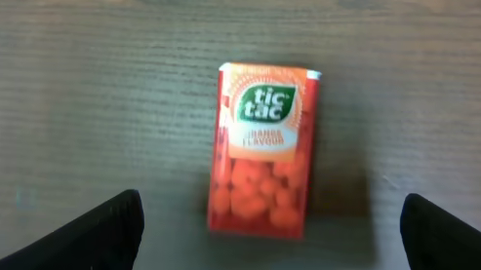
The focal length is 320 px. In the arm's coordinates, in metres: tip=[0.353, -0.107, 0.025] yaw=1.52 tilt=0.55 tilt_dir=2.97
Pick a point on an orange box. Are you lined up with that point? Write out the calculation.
Orange box: at (264, 149)
Going straight down, the gripper lands at: (265, 201)
Error right in the image ≈ -0.001 m
Error up in the image ≈ 0.019 m
Image right, in the arm's axes = (cos(yaw), sin(yaw)) = (cos(1.52), sin(1.52)) = (0.051, 0.999)
Image up, in the arm's axes = (-sin(yaw), cos(yaw)) = (-0.999, 0.051)
Move = error right × image right + error up × image up = -0.001 × (0.051, 0.999) + 0.019 × (-0.999, 0.051) = (-0.019, 0.000) m
New position = tip + move = (0.353, -0.107) + (-0.019, 0.000) = (0.334, -0.107) m
Distance to move = √((-0.019)² + 0.000²) = 0.019 m
Lined up (within 0.02 m)? 0.019 < 0.02, so yes
